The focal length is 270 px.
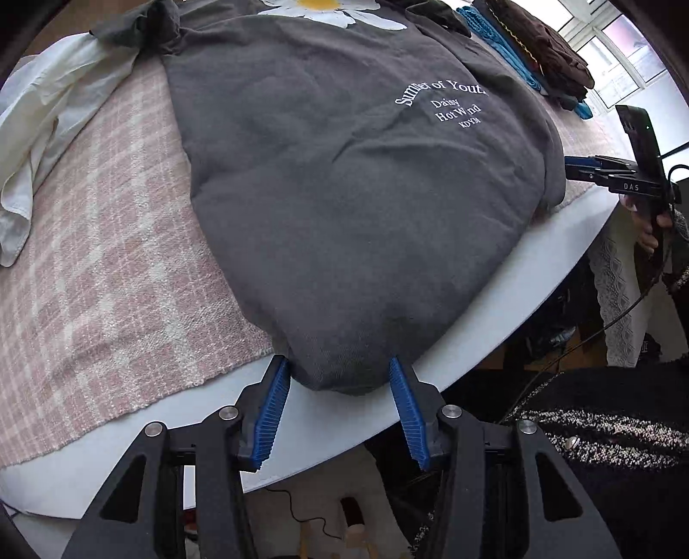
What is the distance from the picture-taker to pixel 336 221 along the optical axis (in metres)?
0.133

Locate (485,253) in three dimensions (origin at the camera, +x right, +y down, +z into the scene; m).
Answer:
(0.091, -0.024, 0.148)

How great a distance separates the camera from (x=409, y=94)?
166 millimetres

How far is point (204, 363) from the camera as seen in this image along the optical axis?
14.1 centimetres

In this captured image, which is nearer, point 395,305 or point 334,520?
point 395,305

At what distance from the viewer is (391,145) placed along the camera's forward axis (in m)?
0.145

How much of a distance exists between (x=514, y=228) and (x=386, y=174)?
0.337ft

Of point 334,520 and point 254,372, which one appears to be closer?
point 254,372

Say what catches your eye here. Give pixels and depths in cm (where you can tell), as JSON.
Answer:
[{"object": "dark grey T-shirt", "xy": [345, 181], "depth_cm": 13.6}, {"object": "crumpled white garment", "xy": [52, 108]}, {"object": "pink checked cloth", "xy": [99, 241]}]

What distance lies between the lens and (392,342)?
0.417 ft

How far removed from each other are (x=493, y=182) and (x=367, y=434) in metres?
0.195

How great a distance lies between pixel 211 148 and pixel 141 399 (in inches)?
6.54

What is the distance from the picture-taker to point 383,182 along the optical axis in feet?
0.460

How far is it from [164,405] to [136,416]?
2.7 centimetres

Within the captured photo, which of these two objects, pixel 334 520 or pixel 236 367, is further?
pixel 334 520

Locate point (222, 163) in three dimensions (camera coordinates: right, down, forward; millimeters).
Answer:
(-70, -77, 136)

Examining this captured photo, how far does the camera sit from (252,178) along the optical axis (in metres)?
0.137

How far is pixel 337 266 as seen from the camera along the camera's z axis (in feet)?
0.416
